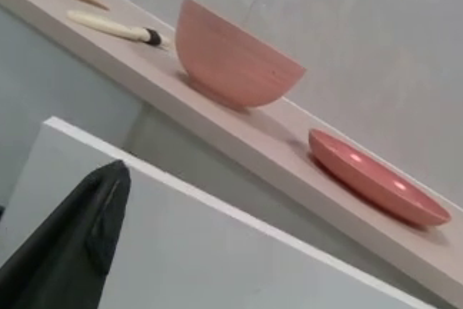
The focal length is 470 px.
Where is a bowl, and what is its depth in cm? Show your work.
Pixel: (240, 72)
Edge pixels: (176, 34), (282, 97)
Size in the image = sqrt((282 - 176)^2 + (97 - 34)^2) = 123 px
Physical size: about 12.3 cm
Distance = focal length * physical size / size in the image = 470 * 12.3 / 123 = 47.0 cm
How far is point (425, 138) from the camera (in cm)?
88.4
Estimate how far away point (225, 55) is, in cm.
42.6
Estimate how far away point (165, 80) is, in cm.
40.7
